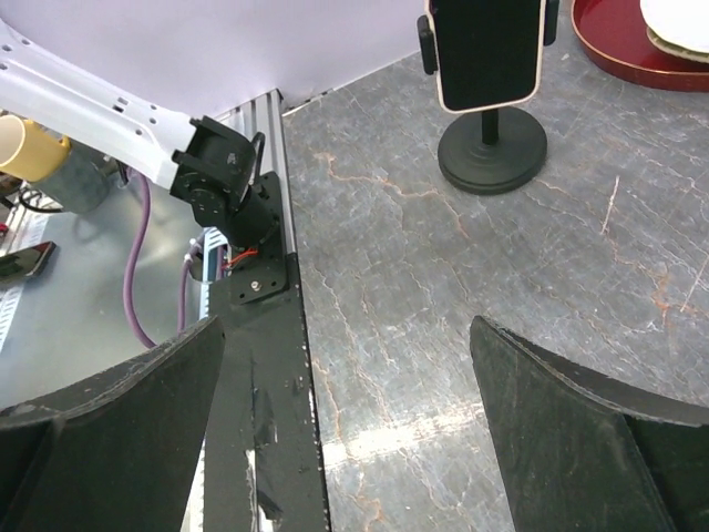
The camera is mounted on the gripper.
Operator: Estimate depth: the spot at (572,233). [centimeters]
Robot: 39.3 centimeters
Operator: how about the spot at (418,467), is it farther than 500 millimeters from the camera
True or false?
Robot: false
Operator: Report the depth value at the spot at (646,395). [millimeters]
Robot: 83 millimeters
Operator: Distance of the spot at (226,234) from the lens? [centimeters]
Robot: 49.6 centimeters
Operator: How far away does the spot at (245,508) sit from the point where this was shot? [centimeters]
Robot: 36.4 centimeters
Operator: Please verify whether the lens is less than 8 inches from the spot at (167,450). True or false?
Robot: true
